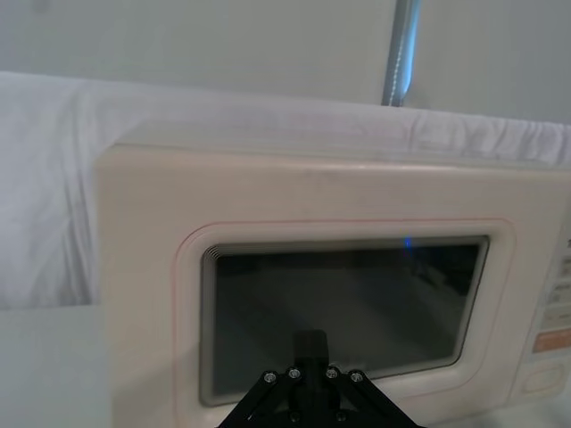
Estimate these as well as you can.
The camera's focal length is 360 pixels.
Prompt: How much further from the lens than the door at [358, 294] is the spot at [36, 96] in inches?
Response: 8.1 in

Prompt: So how far away from us is the spot at [340, 362] in this picture in inches?
Response: 10.8 in

Prompt: Estimate how far from the lens the spot at [508, 348] is. Use inches.
Response: 12.7 in

